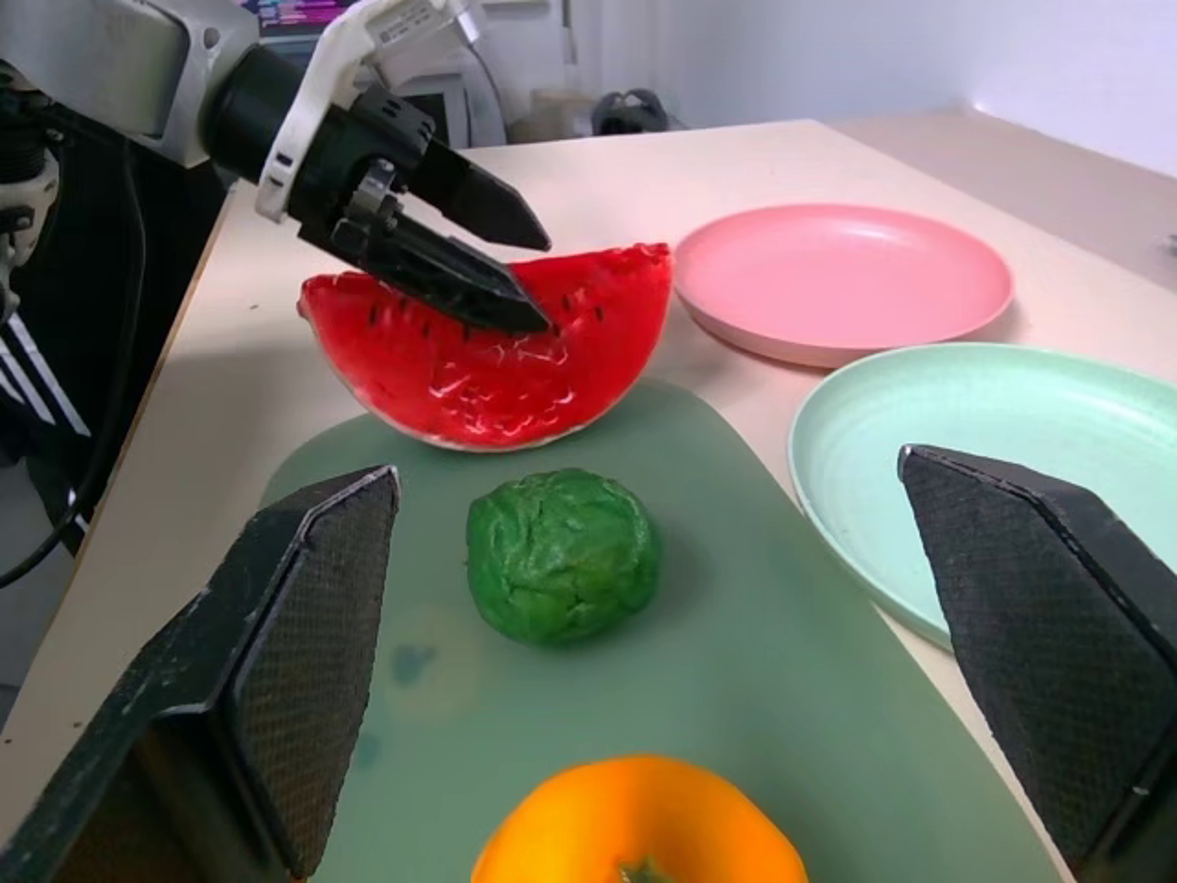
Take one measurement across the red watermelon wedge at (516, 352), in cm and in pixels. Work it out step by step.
Real span ≈ 13.7 cm
Edges: (336, 370), (658, 339)
Span in pixels = √((658 - 336)² + (370 - 339)²) = 323 px
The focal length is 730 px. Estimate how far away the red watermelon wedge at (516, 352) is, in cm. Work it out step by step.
Depth = focal length × real span / span in pixels = 730 × 13.7 / 323 = 31.0 cm
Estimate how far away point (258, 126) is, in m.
0.253
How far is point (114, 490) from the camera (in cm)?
30.7
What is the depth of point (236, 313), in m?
0.448
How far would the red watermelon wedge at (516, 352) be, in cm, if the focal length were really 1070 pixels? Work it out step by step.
Depth = focal length × real span / span in pixels = 1070 × 13.7 / 323 = 45.4 cm
